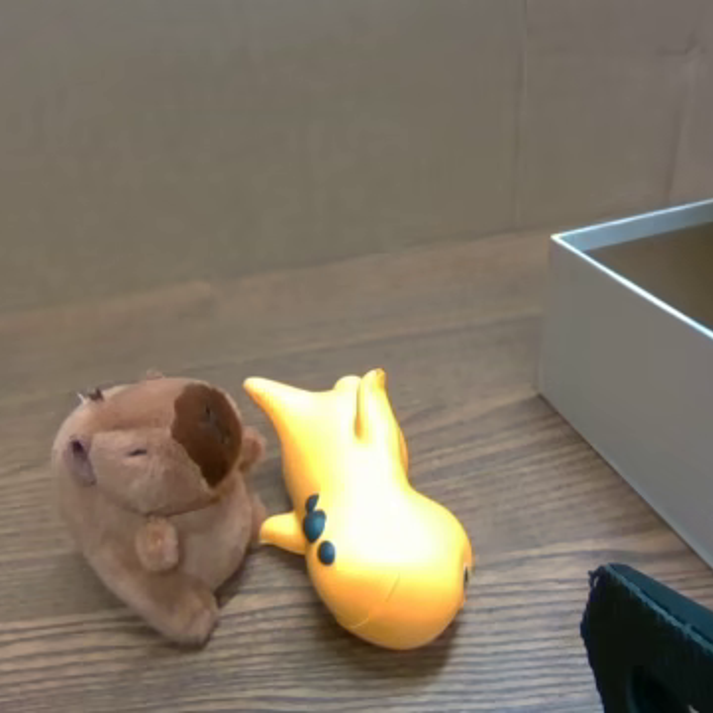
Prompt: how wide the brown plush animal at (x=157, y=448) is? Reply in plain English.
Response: The estimated width of the brown plush animal at (x=157, y=448) is 0.097 m.

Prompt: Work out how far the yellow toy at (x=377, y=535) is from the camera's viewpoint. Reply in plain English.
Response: The z-distance from the camera to the yellow toy at (x=377, y=535) is 0.238 m.

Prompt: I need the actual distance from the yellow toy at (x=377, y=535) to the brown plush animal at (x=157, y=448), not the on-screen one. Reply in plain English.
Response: The distance of the yellow toy at (x=377, y=535) from the brown plush animal at (x=157, y=448) is about 0.089 m.

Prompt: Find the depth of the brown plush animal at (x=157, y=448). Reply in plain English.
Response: The estimated depth of the brown plush animal at (x=157, y=448) from the camera is 0.246 m.

